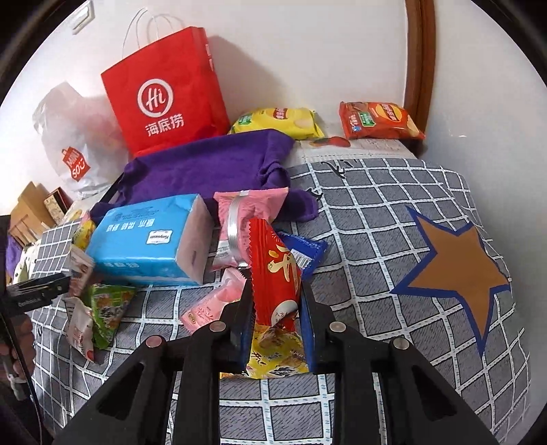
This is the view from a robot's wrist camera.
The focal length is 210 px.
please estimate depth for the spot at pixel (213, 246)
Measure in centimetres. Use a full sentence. In this image, the depth of the spot at pixel (213, 246) is roughly 23.3 centimetres.
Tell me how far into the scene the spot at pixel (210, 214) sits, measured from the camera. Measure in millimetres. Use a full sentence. The spot at pixel (210, 214) has a depth from the camera of 238 millimetres.
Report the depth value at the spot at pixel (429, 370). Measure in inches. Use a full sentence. Measured from the camera, the spot at pixel (429, 370) is 1.8 inches away.
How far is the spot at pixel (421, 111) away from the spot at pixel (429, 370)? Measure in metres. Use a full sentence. The 3D distance between the spot at pixel (421, 111) and the spot at pixel (429, 370) comes to 0.576 metres.
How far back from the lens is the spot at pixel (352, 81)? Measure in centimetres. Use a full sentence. Looking through the camera, the spot at pixel (352, 81) is about 38.1 centimetres away.
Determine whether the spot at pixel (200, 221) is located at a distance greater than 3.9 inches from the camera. Yes.
